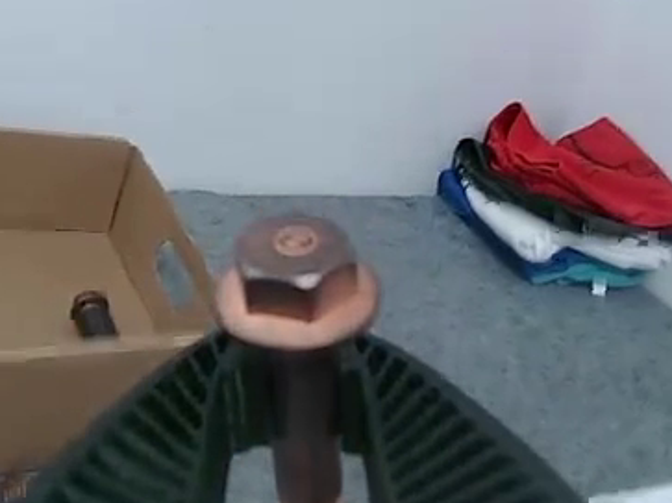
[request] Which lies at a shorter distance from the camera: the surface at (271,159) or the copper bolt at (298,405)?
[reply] The copper bolt at (298,405).
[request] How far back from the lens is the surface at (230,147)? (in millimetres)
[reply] Around 633 mm.
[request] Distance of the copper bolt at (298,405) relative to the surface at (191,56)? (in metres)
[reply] Around 0.484 m.
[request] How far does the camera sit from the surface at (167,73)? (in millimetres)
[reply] Around 567 mm.
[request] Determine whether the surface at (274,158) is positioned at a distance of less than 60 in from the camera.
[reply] Yes.
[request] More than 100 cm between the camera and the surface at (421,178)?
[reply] No.
